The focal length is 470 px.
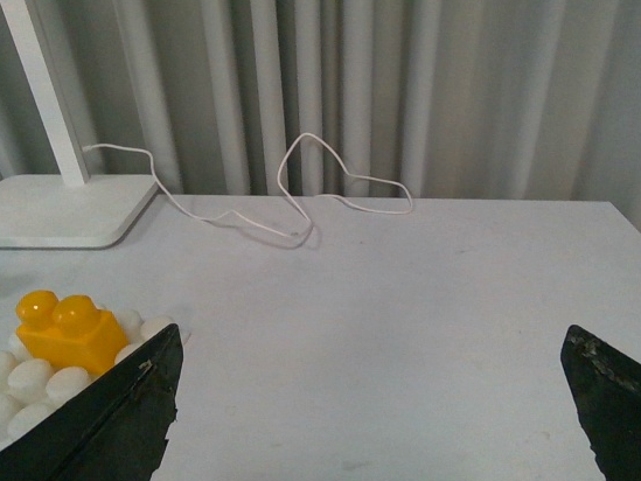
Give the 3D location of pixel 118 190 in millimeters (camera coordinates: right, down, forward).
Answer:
(-258, -64, 594)

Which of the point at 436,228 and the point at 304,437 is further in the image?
the point at 436,228

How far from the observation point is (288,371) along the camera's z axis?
1.172ft

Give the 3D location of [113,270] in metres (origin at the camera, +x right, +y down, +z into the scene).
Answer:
(-0.210, 0.030, 0.474)

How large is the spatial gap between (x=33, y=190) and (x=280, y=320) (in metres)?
0.411

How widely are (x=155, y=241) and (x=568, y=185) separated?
0.550m

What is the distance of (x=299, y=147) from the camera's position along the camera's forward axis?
59.0 centimetres

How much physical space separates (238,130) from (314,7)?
0.180 m

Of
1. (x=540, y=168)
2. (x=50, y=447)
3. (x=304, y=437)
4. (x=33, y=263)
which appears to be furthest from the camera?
(x=540, y=168)

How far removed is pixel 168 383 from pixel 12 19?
0.557 m

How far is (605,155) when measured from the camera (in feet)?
1.997

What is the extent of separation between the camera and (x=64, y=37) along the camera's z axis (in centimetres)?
55.7

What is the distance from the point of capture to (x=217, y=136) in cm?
63.1

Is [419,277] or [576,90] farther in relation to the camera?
[576,90]

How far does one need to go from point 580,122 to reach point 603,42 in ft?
0.320

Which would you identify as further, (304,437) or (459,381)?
(459,381)

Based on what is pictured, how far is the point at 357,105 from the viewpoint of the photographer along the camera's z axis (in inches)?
22.02

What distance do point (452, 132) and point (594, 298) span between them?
278mm

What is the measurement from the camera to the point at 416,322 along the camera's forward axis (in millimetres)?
400

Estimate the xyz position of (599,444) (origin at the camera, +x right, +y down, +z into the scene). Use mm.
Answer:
(53, 39, 88)

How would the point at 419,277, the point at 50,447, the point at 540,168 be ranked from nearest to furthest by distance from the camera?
the point at 50,447 → the point at 419,277 → the point at 540,168

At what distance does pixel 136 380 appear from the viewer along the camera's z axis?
0.080 m

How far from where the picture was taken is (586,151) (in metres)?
0.623
